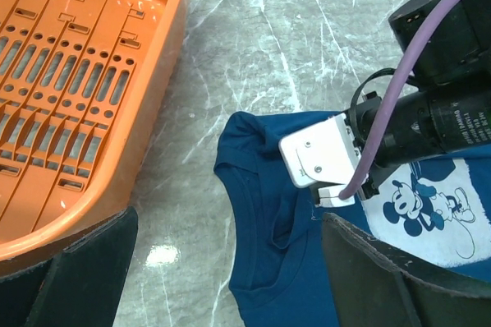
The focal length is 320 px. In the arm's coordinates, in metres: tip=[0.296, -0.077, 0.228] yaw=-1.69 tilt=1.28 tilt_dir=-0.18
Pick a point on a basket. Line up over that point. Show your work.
Basket: at (79, 55)
Where the gripper would land: (195, 272)
Error right in the image ≈ -0.157 m
Error up in the image ≈ 0.245 m
Image right, in the arm's axes = (cos(yaw), sin(yaw)) = (cos(-1.69), sin(-1.69)) = (-0.119, -0.993)
Image up, in the arm's axes = (-sin(yaw), cos(yaw)) = (0.993, -0.119)
Move = error right · image right + error up · image up = -0.157 · (-0.119, -0.993) + 0.245 · (0.993, -0.119) = (0.262, 0.127) m
Goal = tip + move = (0.296, -0.077) + (0.262, 0.127) = (0.558, 0.050) m
Distance to move = √(0.262² + 0.127²) = 0.291 m
Lined up before moving (within 0.02 m)? 0.291 ≥ 0.02, so no
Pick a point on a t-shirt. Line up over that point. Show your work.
T-shirt: at (438, 210)
Where the gripper would land: (195, 272)
Error right in the image ≈ 0.315 m
Error up in the image ≈ 0.087 m
Image right, in the arm's axes = (cos(yaw), sin(yaw)) = (cos(-1.69), sin(-1.69)) = (-0.119, -0.993)
Image up, in the arm's axes = (-sin(yaw), cos(yaw)) = (0.993, -0.119)
Move = error right · image right + error up · image up = 0.315 · (-0.119, -0.993) + 0.087 · (0.993, -0.119) = (0.049, -0.323) m
Goal = tip + move = (0.296, -0.077) + (0.049, -0.323) = (0.345, -0.400) m
Distance to move = √(0.049² + (-0.323)²) = 0.327 m
Lined up before moving (within 0.02 m)? 0.327 ≥ 0.02, so no
